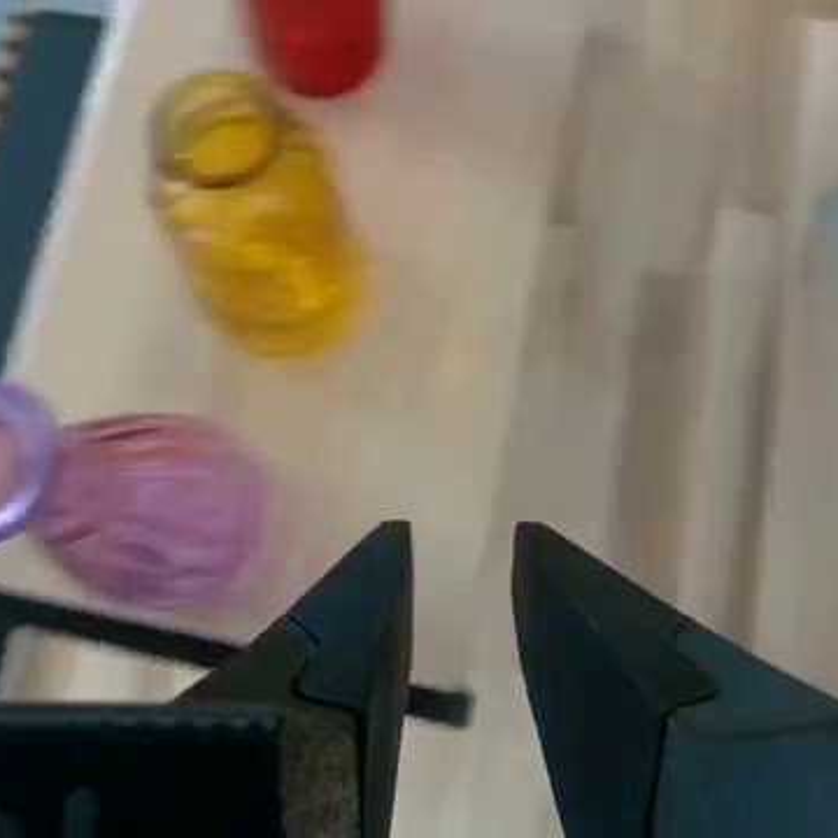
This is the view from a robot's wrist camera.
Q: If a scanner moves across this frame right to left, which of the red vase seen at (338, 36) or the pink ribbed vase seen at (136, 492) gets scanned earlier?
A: the red vase
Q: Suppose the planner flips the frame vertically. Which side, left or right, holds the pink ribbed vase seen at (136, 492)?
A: left
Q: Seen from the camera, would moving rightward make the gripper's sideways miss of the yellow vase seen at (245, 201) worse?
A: yes
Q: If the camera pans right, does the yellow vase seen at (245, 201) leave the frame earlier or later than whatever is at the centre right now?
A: earlier
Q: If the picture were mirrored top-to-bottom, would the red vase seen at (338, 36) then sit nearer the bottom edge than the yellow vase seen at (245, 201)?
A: yes
